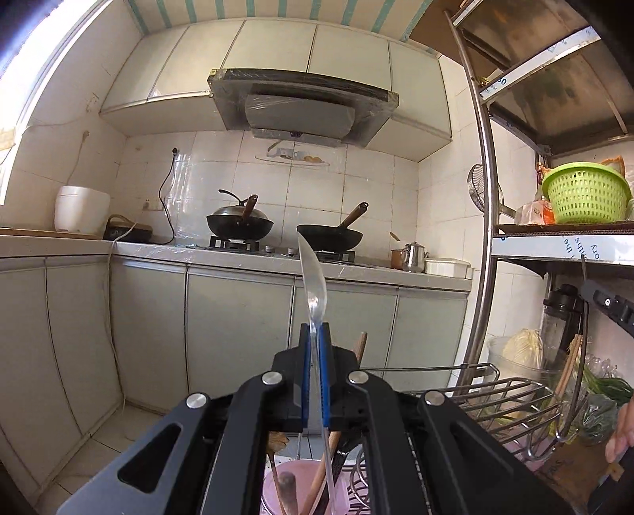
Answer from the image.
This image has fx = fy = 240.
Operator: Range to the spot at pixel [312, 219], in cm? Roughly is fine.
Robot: 140 cm
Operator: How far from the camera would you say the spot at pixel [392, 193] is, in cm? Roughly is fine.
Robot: 145 cm
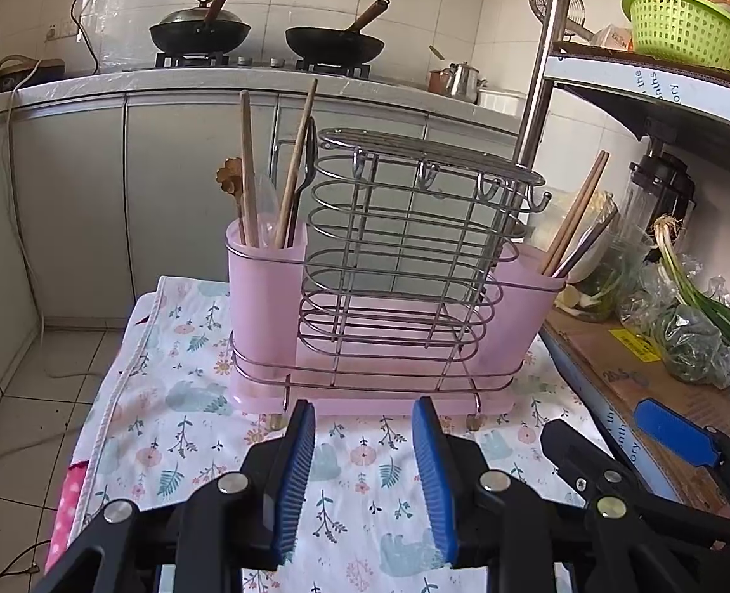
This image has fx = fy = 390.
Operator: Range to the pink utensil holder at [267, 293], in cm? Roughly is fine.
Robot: 27 cm
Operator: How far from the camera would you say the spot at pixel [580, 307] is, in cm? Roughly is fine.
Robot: 54 cm
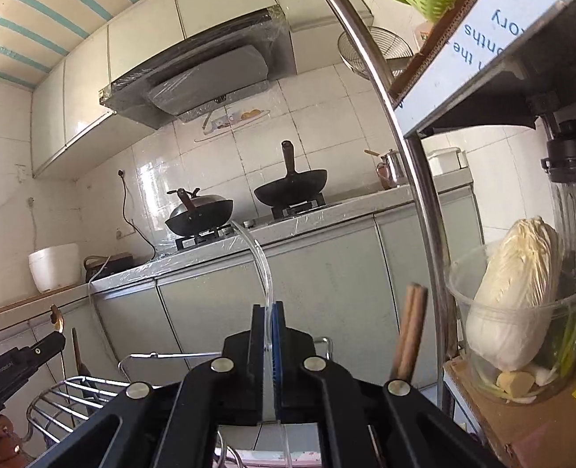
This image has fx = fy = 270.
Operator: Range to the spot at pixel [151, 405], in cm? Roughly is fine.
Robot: 6 cm
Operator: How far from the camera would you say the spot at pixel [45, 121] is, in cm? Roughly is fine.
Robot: 108 cm
